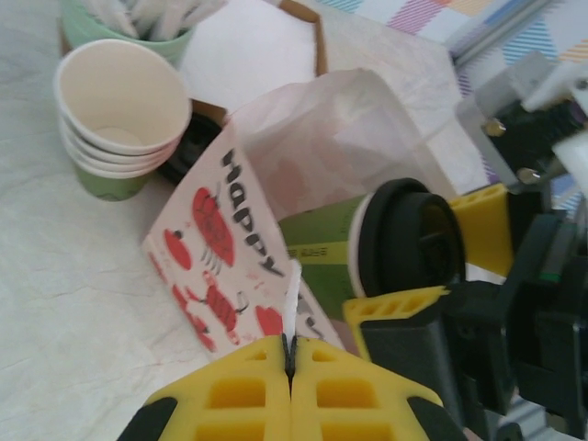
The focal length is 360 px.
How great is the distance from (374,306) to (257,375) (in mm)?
100

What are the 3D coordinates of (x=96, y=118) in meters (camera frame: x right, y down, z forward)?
(-0.174, -0.093, 0.323)

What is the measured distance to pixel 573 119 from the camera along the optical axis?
0.337ft

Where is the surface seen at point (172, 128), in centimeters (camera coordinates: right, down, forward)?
(-9.7, -7.7, 29.8)

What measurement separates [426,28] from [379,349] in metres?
0.803

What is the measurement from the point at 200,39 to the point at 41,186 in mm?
249

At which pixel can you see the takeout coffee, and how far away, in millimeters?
(318, 246), 199 millimeters

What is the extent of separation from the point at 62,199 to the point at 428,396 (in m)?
0.386

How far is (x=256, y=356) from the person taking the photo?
8.0cm

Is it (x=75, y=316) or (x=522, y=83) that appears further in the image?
(x=75, y=316)

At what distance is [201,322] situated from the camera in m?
0.329

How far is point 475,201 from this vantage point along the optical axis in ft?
0.646

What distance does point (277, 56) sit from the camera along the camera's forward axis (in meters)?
0.497

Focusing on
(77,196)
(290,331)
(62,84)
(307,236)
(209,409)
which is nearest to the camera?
(209,409)

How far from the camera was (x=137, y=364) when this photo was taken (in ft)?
1.132

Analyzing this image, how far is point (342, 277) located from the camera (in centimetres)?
18.4

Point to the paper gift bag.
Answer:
(217,248)

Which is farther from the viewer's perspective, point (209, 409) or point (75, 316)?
point (75, 316)

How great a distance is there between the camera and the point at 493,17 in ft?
2.514

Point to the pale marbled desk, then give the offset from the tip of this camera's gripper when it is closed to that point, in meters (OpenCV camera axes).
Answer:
(64, 303), offset (-0.208, 0.041, 0.238)
